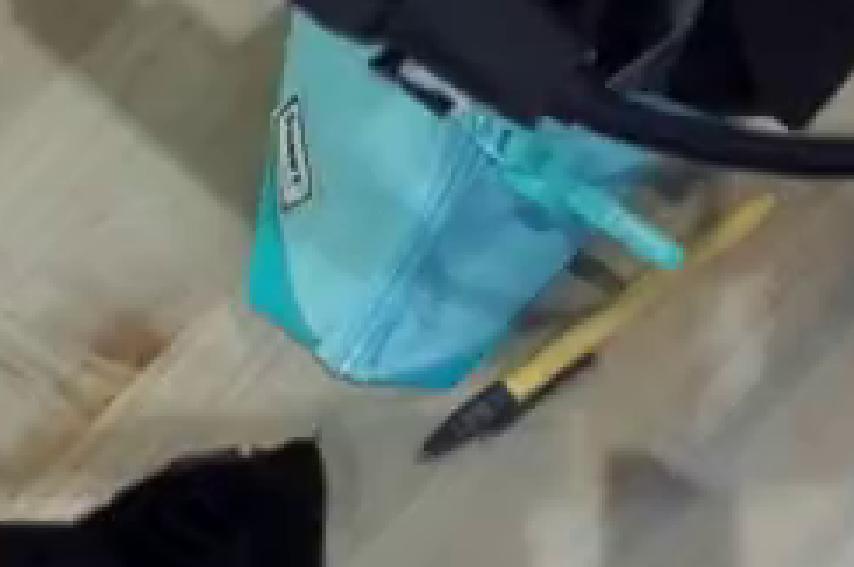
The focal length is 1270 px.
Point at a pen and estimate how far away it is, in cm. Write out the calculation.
Position in the image: (561, 362)
Edges: (427, 458), (772, 207)
Size in pixels = sqrt((772 - 427)**2 + (458 - 207)**2) = 427 px
Physical size ~ 14.7 cm
Distance = focal length * physical size / size in pixels = 1270 * 14.7 / 427 = 43.7 cm
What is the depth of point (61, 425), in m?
0.41
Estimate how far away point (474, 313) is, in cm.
38.1
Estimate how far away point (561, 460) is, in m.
0.42
